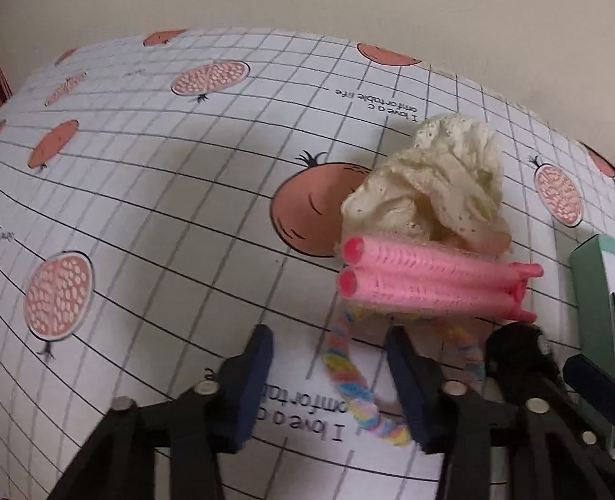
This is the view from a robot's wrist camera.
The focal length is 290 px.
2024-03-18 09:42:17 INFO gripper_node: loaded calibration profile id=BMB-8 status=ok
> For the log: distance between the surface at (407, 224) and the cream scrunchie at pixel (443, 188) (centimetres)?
2.3 cm
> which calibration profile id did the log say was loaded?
BMB-8
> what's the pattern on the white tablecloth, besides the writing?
grid lines and reddish fruit
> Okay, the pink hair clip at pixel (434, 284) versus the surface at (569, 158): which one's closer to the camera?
The pink hair clip at pixel (434, 284), by the look of it.
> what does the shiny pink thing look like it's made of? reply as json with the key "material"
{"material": "plastic"}
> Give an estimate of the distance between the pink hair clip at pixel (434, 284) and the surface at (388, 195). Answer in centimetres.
Just about 4.6 cm.
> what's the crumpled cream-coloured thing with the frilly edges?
it looks like a fabric scrunchie for tying hair.
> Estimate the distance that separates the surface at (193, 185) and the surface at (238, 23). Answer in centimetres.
Around 25.8 cm, point to point.
